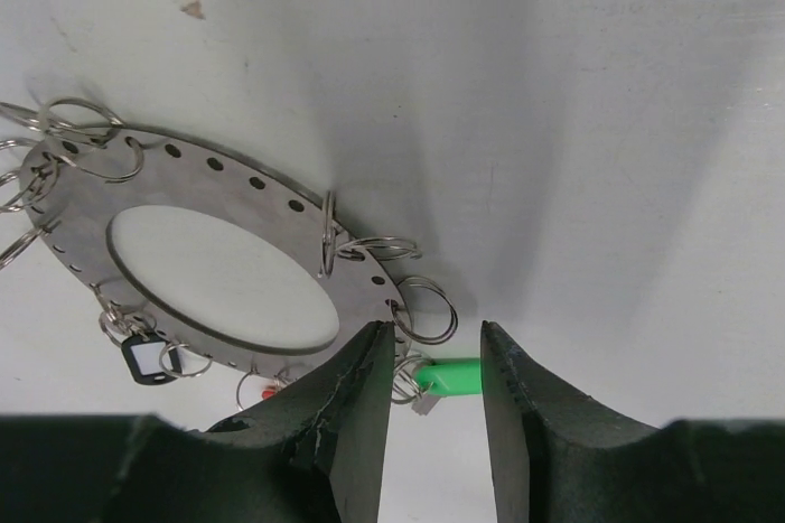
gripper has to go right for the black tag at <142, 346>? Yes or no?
no

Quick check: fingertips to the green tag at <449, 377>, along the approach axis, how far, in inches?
0.3 in

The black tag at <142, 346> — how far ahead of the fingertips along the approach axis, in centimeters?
3.5 cm

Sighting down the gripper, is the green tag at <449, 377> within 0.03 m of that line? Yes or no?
no

